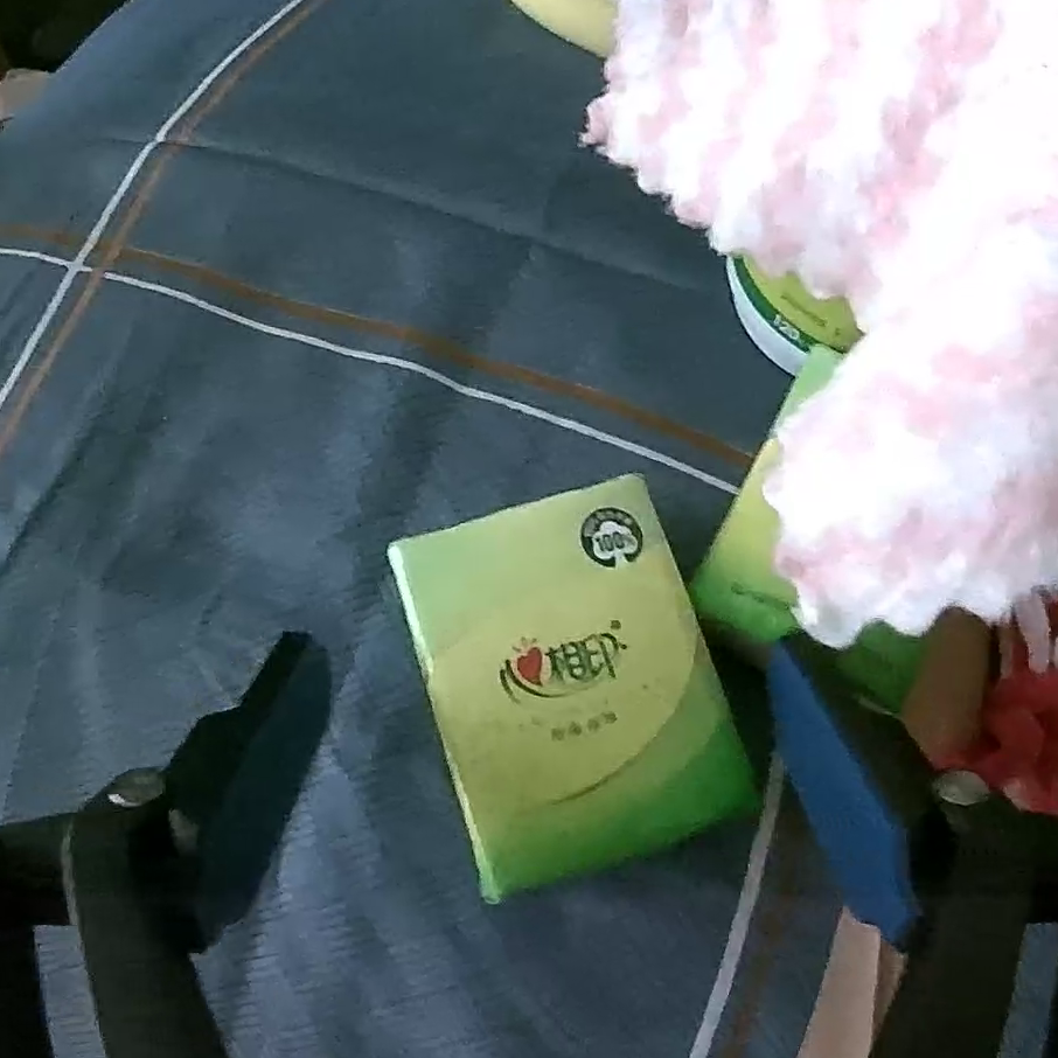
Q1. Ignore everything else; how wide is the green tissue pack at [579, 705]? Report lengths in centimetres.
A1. About 4.4 centimetres.

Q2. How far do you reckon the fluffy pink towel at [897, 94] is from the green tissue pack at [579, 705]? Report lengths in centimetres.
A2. About 10.4 centimetres.

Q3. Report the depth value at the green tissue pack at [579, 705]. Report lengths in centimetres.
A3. About 10.7 centimetres.

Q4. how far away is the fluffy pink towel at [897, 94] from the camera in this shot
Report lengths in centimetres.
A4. About 8.4 centimetres.

